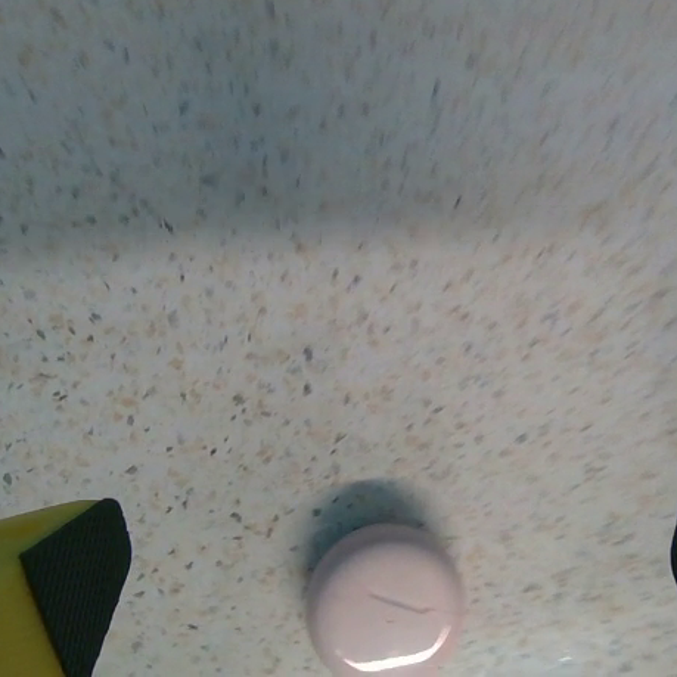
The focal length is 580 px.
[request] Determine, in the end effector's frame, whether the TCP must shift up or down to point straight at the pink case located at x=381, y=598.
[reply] down
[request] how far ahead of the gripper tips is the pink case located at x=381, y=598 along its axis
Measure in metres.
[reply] 0.047
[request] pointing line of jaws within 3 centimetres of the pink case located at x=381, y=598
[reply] no
